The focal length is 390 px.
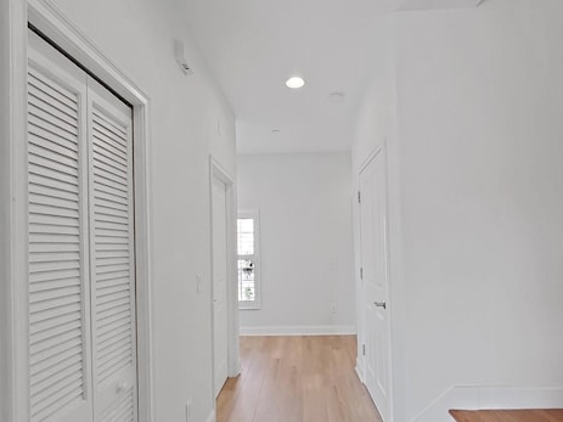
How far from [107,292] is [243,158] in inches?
174

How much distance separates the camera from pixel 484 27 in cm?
223

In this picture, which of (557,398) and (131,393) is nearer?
(131,393)

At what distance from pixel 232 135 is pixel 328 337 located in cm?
308

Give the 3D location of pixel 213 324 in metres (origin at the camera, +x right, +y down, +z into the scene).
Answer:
(-0.52, 0.87, 2.95)

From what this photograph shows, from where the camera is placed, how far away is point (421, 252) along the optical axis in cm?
213

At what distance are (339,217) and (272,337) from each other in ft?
6.35

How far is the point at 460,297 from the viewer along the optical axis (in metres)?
2.10

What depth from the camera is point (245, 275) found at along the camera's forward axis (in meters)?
5.60

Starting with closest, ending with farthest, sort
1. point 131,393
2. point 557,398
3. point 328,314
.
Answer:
point 131,393, point 557,398, point 328,314

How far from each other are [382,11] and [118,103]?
152cm

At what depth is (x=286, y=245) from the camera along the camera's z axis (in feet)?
18.4

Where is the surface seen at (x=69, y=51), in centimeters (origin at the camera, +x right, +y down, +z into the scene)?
(-62, -46, 121)

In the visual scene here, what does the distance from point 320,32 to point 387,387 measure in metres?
2.31

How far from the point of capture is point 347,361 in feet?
13.7

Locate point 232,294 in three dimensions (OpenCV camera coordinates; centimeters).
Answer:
(-48, 83, 384)

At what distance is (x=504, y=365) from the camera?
2.06 m

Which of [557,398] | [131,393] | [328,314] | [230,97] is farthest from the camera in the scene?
[328,314]

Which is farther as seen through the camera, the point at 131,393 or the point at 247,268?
the point at 247,268

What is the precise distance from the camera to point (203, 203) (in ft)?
8.77

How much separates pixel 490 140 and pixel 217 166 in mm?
1879

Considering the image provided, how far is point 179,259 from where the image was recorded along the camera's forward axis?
6.84ft
